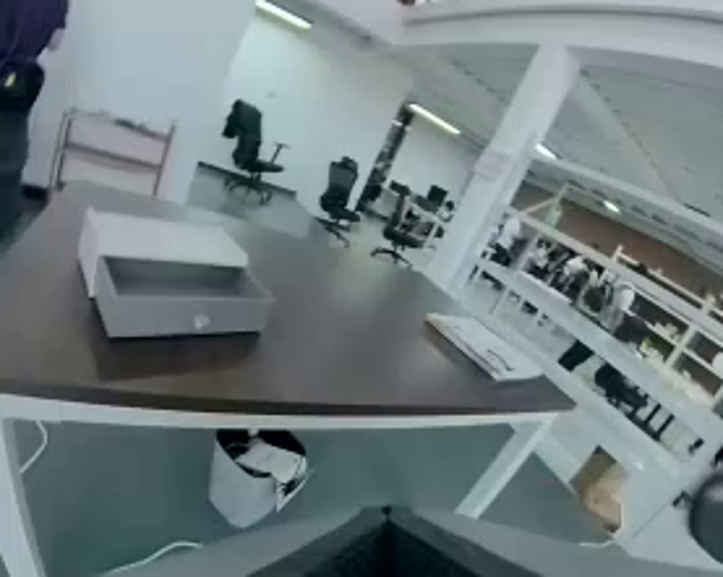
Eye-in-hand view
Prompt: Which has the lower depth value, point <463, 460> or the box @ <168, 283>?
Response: The box @ <168, 283> is nearer.

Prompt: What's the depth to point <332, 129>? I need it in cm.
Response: Around 564.4 centimetres.

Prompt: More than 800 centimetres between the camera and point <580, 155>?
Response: No

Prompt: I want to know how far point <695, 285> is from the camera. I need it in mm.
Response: 4537 millimetres or so.

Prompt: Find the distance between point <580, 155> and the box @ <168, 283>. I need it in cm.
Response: Looks like 544.3 centimetres.

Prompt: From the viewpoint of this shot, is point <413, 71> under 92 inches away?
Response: No

